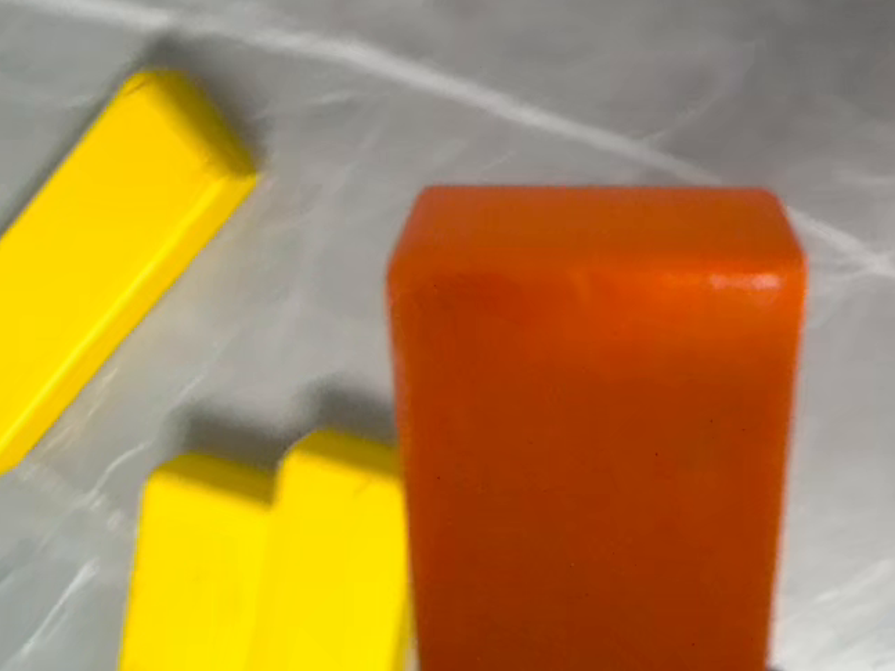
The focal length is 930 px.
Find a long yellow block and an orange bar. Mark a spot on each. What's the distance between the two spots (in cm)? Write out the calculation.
Long yellow block: at (148, 186), depth ≈ 19.4 cm
Orange bar: at (589, 311), depth ≈ 6.5 cm
Offset in the image plane ≈ 8.8 cm
Depth offset = 19.4 − 6.5 = 12.9 cm
Straight-line distance = √(offset in the image plane² + depth offset²) = √(8.8² + 12.9²) = 15.6 cm
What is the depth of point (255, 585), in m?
0.196
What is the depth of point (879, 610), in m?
0.184
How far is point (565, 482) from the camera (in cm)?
6.8
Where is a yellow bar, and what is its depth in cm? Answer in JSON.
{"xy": [194, 601], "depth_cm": 19.9}
